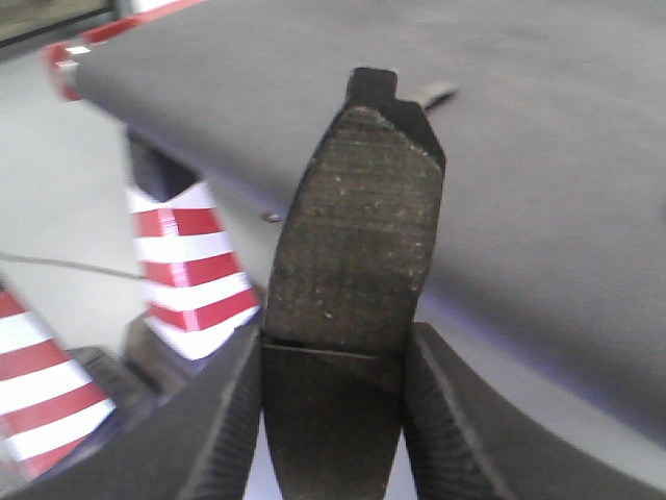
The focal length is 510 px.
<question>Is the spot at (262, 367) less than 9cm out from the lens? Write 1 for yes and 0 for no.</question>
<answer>0</answer>
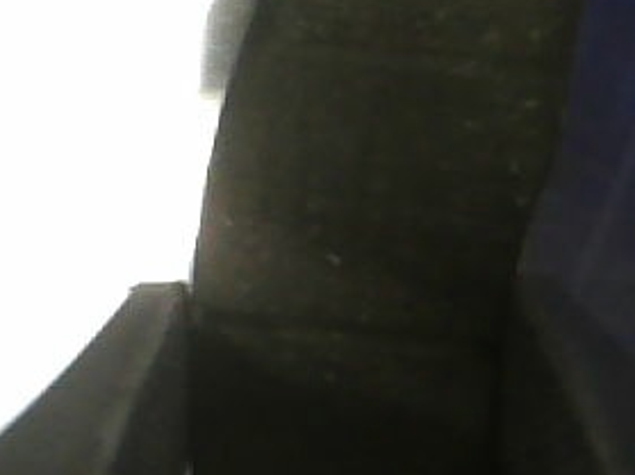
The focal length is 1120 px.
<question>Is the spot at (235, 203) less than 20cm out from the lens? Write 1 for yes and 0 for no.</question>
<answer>1</answer>
